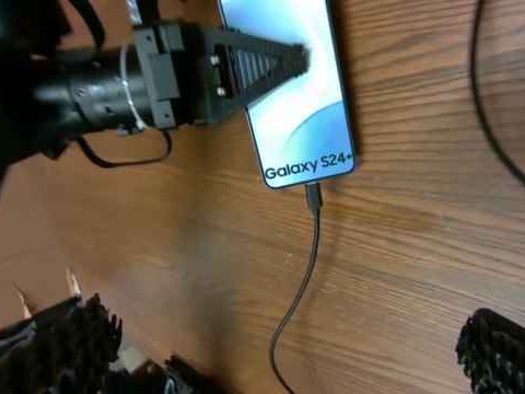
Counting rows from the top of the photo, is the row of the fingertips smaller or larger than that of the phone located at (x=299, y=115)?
larger
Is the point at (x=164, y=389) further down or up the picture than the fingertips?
down
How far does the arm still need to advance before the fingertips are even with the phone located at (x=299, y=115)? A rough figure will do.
0.20 meters
